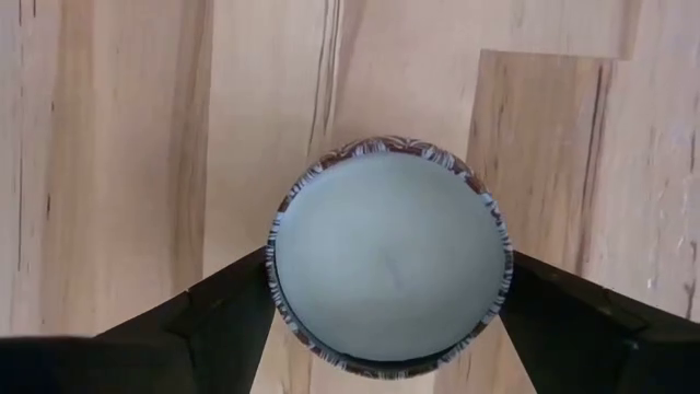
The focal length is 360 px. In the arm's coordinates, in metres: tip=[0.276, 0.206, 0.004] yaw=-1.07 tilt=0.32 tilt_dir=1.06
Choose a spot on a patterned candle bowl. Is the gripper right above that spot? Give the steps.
Patterned candle bowl: pixel (389, 262)
Going straight down, the gripper lands at: (391, 258)
Error right in the image ≈ 0.002 m
Error up in the image ≈ 0.004 m
Image right, in the arm's axes = (cos(yaw), sin(yaw)) = (cos(-1.07), sin(-1.07)) = (0.480, -0.877)
Image up, in the arm's axes = (-sin(yaw), cos(yaw)) = (0.877, 0.480)
Move = error right × image right + error up × image up = 0.002 × (0.480, -0.877) + 0.004 × (0.877, 0.480) = (0.004, 0.000) m
New position = tip + move = (0.276, 0.206) + (0.004, 0.000) = (0.280, 0.206) m
Distance to move = √(0.004² + 0.000²) = 0.004 m
Lined up (within 0.02 m)? 0.004 < 0.02, so yes
